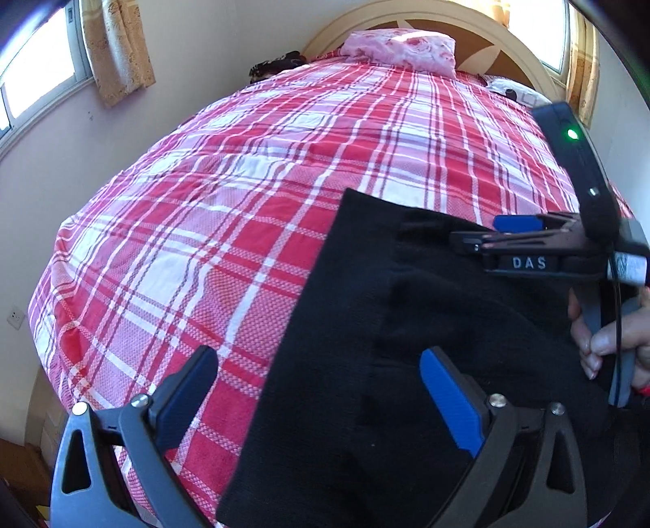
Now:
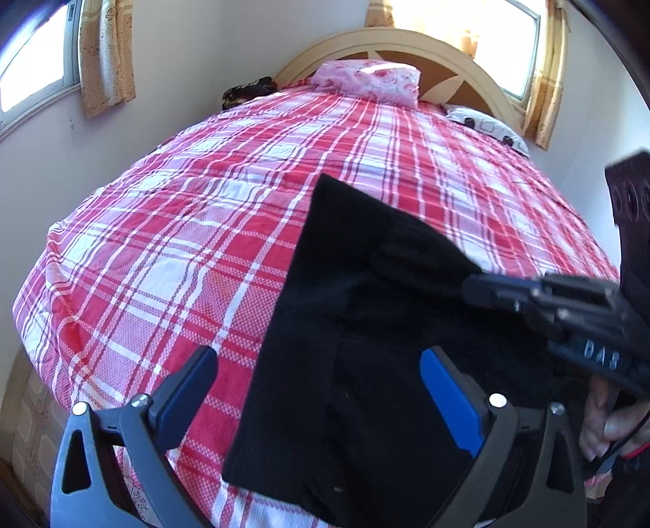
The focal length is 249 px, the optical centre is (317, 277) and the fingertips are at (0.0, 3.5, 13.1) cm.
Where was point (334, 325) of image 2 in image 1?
[359, 339]
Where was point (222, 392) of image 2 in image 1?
[220, 424]
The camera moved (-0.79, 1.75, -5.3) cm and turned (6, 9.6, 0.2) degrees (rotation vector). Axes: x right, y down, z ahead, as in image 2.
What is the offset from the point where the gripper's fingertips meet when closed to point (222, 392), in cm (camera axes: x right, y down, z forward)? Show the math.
Match in image 1: (220, 424)
Lens distortion: too large to triangulate
Depth ≈ 15.3 cm
Right of the camera ≈ -6.7 cm
Down from the camera ≈ 8.1 cm
Offset = (right, down, depth) − fingertips = (-6.7, 8.1, 15.3) − (0.0, 3.5, 13.1) = (-6.7, 4.6, 2.2) cm
Between the fingers? no
